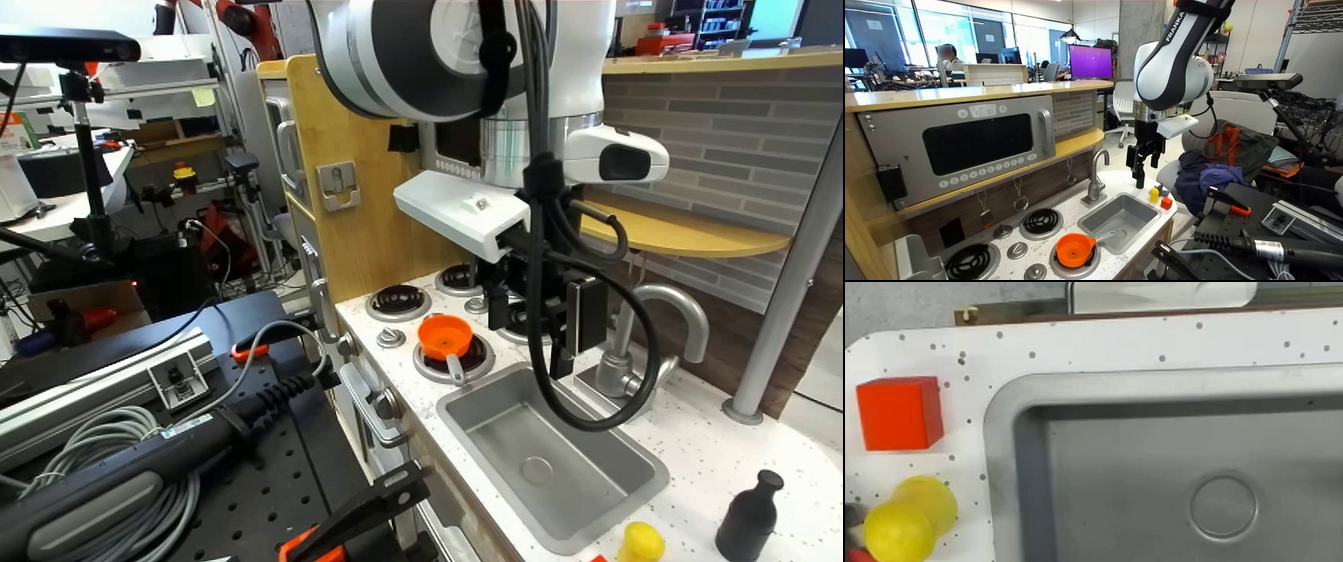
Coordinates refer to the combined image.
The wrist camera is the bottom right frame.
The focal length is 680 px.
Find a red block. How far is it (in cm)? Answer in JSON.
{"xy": [900, 412], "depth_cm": 30.5}
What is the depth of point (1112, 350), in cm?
32.2
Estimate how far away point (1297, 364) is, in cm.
32.2
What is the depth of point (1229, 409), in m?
0.395
